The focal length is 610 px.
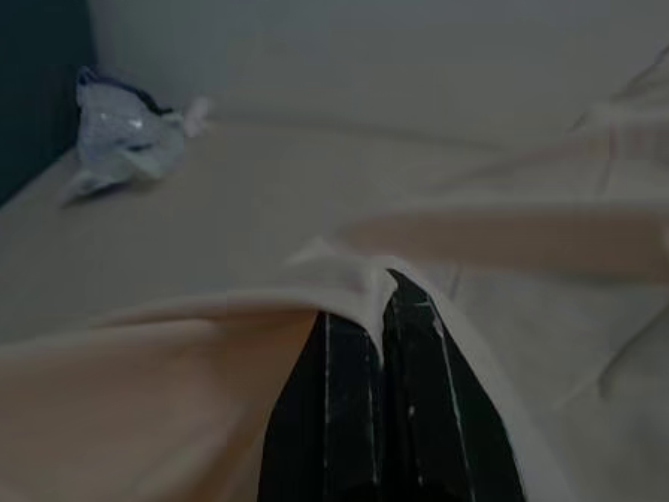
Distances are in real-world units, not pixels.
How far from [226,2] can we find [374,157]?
31.9cm

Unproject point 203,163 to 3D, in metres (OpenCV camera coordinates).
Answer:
(-0.209, -0.140, 0.964)

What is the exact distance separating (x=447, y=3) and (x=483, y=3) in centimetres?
5.1

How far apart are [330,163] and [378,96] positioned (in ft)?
0.43

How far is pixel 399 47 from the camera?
34.42 inches

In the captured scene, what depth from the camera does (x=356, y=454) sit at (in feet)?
0.23

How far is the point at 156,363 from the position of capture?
4.90 inches

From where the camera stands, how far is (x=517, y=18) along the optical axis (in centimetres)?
85.7

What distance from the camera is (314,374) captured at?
81 mm

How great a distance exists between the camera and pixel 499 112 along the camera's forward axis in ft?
2.97

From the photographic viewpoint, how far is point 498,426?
0.249 ft

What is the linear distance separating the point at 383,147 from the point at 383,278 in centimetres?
86.7

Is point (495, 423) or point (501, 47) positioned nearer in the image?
point (495, 423)

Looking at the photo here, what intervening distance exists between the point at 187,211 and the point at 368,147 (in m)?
0.30

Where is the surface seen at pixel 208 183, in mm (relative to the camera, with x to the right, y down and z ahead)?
(-190, -102, 908)

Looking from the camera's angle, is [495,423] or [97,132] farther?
[97,132]

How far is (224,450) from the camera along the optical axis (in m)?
0.12

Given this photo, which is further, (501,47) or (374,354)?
(501,47)

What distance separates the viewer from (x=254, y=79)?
35.89 inches

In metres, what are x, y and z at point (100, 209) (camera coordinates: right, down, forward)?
(-0.324, -0.057, 0.834)
